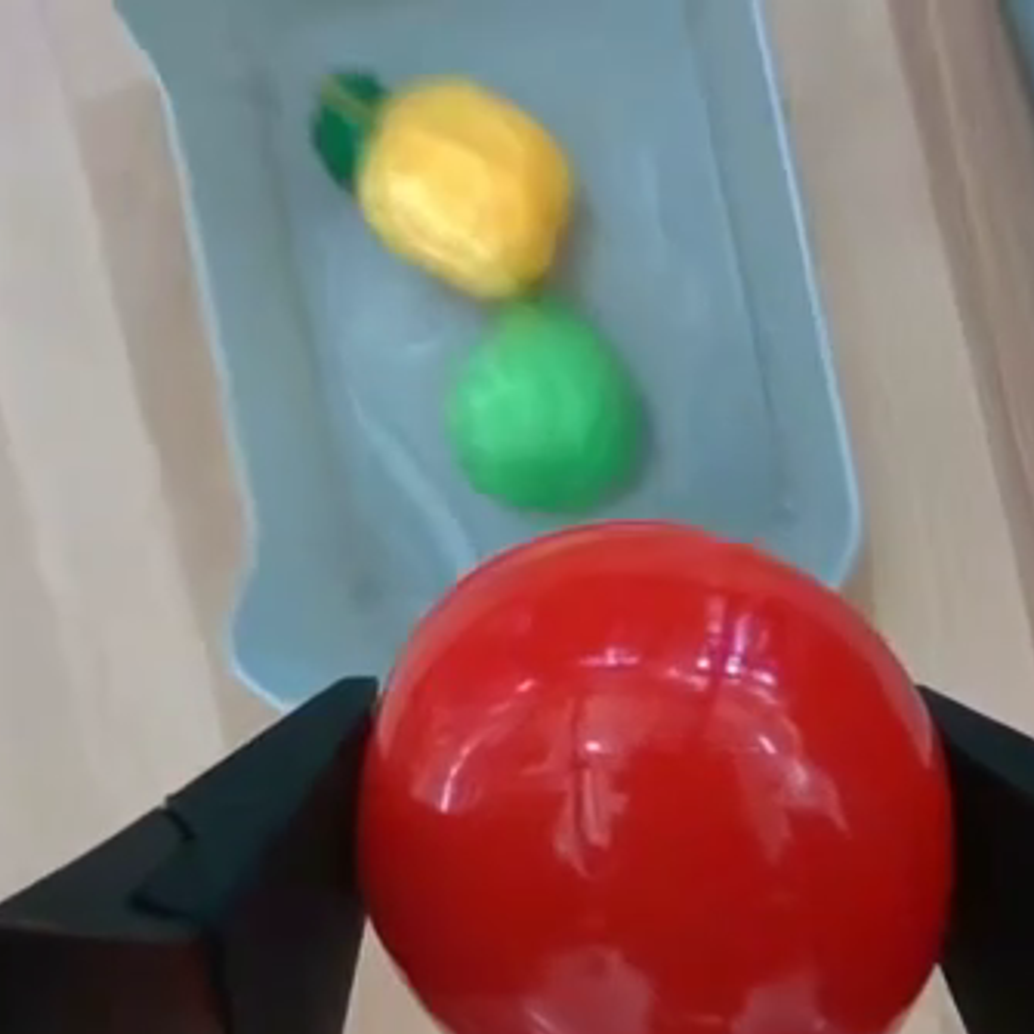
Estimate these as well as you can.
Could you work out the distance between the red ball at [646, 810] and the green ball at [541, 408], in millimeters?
173 mm
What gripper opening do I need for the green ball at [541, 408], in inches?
1.9 in
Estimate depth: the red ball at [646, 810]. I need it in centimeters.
7.3 cm
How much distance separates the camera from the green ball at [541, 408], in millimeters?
237 mm
